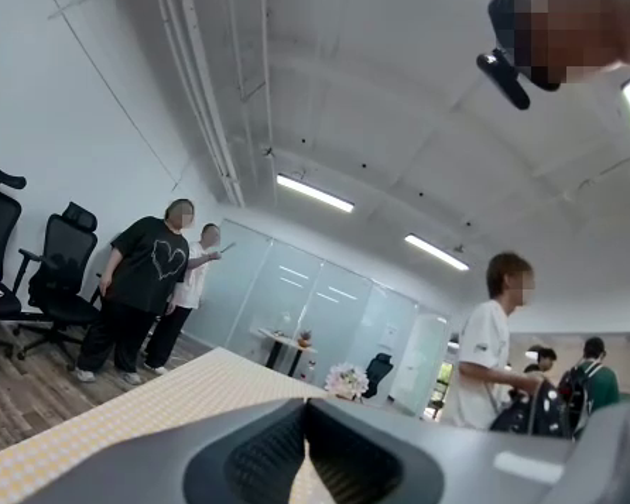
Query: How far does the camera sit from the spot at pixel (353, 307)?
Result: 3.71 metres
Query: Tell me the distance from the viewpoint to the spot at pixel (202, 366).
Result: 0.60 metres
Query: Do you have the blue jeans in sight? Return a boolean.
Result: False
